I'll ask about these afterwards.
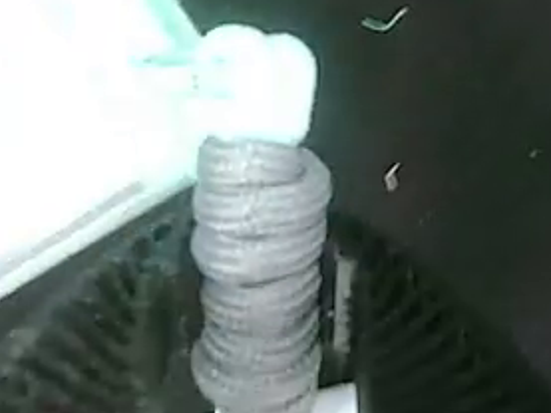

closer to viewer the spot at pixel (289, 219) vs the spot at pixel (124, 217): the spot at pixel (289, 219)
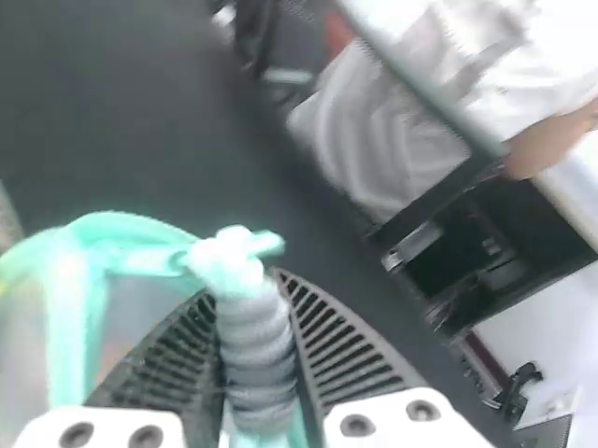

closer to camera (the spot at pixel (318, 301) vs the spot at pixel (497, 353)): the spot at pixel (318, 301)
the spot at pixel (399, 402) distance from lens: 77 mm
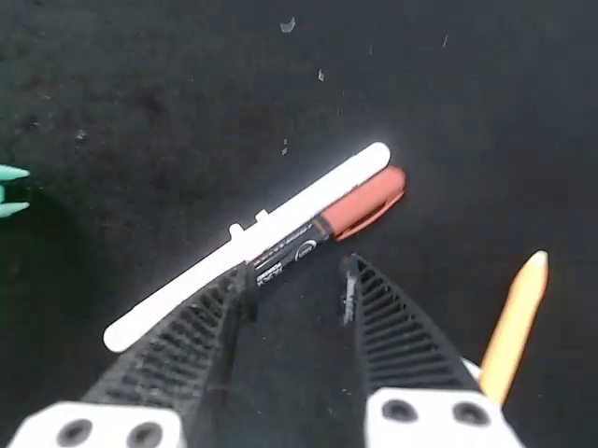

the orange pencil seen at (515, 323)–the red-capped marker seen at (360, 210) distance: 79 mm
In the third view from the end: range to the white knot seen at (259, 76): 126 mm
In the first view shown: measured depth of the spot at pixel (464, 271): 190 mm
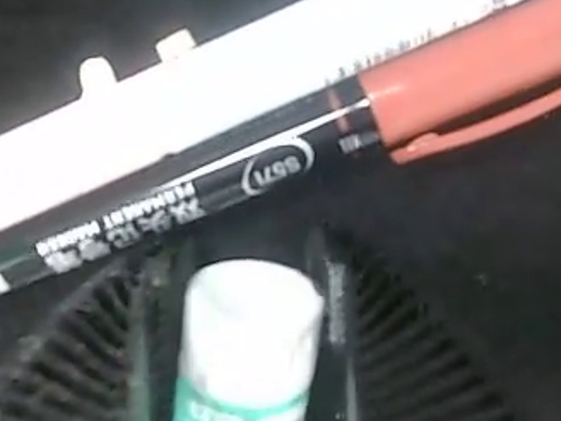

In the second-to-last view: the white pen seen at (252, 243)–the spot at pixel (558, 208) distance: 139 mm
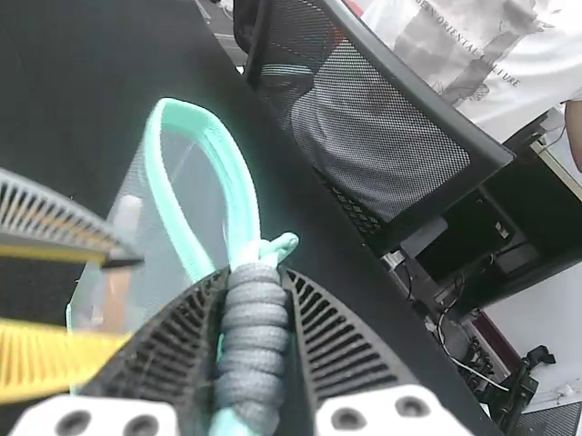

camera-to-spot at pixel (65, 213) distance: 166 mm
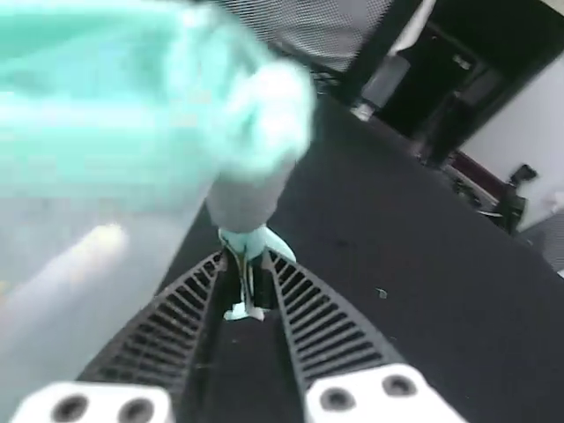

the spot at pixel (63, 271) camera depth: 217 mm
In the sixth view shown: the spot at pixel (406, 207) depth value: 377 mm
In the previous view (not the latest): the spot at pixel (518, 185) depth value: 1328 mm
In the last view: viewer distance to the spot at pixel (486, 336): 330 mm
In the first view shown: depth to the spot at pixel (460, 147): 182 mm
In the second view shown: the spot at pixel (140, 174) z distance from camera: 390 mm
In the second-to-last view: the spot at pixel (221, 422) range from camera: 95 mm
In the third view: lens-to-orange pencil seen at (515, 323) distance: 175 mm
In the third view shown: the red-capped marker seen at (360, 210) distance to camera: 182 mm
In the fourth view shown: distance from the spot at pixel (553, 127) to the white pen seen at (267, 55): 45 mm
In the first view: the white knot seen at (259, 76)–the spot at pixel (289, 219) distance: 21 mm
